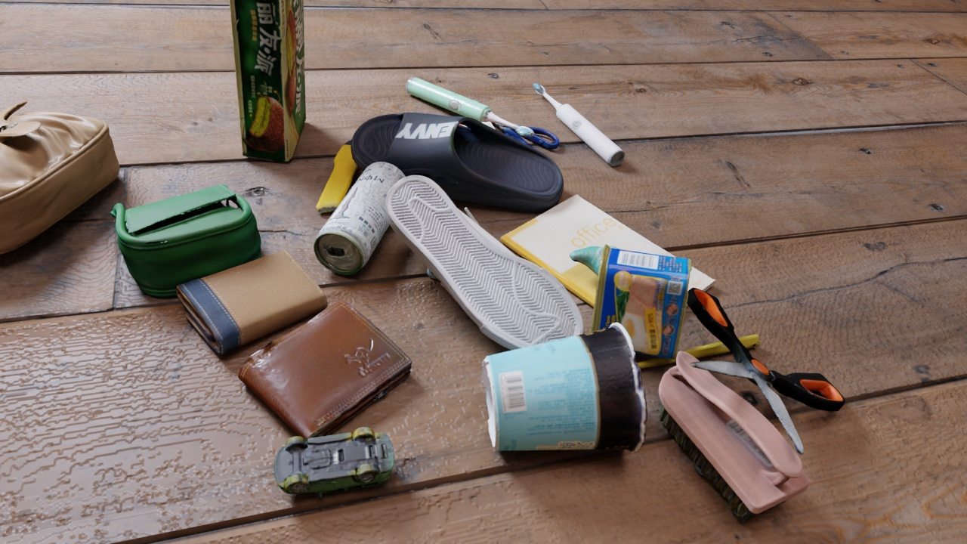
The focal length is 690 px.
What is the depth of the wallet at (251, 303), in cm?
66.8
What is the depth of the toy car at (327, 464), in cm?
54.0
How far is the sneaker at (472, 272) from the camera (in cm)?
70.9
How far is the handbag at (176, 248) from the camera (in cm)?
70.7
